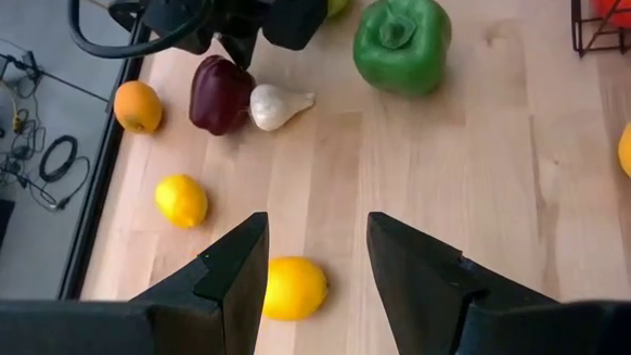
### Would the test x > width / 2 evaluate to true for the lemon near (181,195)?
No

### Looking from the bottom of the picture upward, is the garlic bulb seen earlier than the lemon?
No

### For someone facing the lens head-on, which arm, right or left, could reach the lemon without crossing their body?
Right

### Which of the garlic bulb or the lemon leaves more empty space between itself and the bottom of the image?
The garlic bulb

